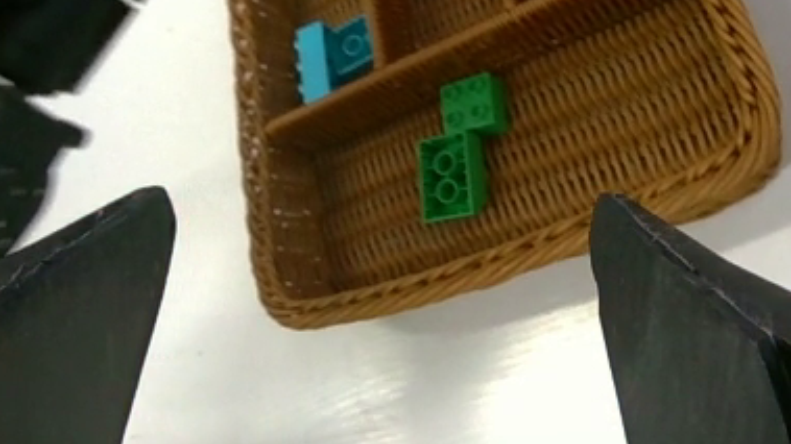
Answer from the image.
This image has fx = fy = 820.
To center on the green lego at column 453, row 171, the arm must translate right.
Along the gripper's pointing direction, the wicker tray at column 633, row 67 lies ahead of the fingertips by 220 millimetres.
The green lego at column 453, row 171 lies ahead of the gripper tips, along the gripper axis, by 185 millimetres.
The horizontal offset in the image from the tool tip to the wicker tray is 125 millimetres to the right.
